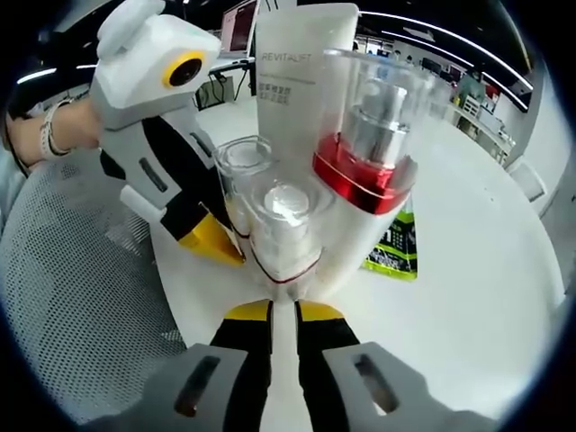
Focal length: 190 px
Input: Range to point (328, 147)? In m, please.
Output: Looks like 0.067 meters.
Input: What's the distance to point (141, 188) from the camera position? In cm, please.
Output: Roughly 8.2 centimeters from the viewpoint.
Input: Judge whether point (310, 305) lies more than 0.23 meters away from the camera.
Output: No
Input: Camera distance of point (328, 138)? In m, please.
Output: Somewhere near 0.070 meters.
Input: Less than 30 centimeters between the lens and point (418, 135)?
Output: No
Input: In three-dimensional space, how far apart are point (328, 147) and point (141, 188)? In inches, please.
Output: The distance is about 3.8 inches.
